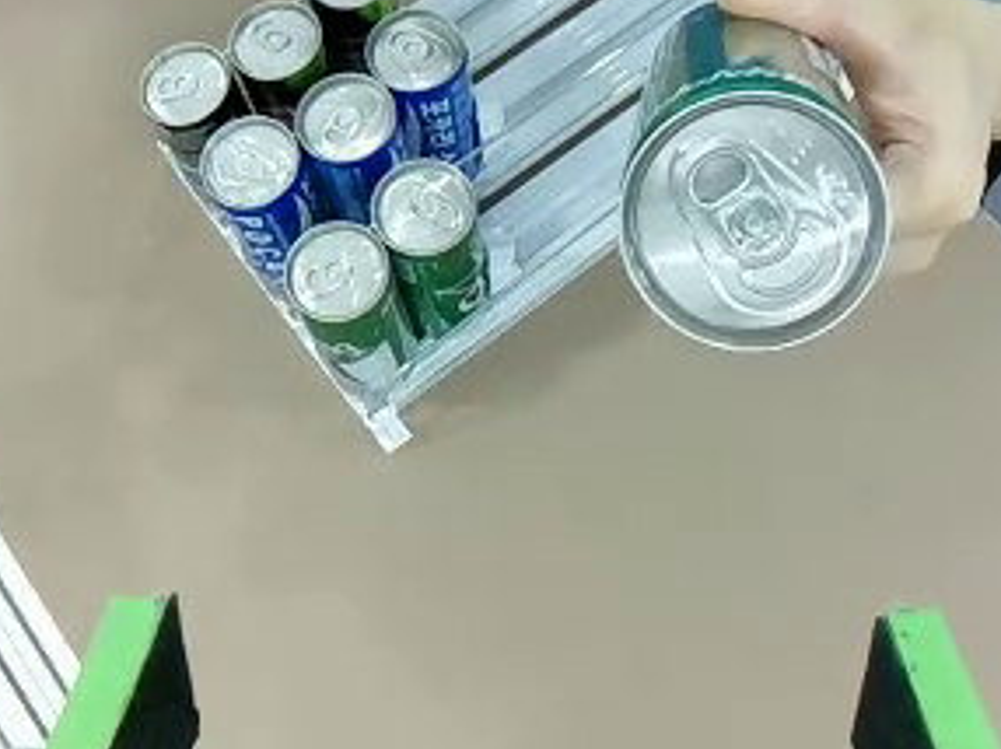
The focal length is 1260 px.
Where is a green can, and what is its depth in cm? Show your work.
Position in the image: (425, 201)
Edges: (392, 261), (477, 228)
Span in pixels = √((477 - 392)² + (261 - 228)²) = 91 px
Actual span ≈ 4.4 cm
Depth = focal length × actual span / span in pixels = 1260 × 4.4 / 91 = 60.9 cm
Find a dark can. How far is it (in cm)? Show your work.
Position in the image: (253, 162)
Edges: (227, 219), (303, 169)
Span in pixels = √((303 - 227)² + (219 - 169)²) = 91 px
Actual span ≈ 4.6 cm
Depth = focal length × actual span / span in pixels = 1260 × 4.6 / 91 = 63.7 cm
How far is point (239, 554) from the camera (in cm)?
69.7
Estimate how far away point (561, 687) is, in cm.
66.2
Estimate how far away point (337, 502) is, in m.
0.705
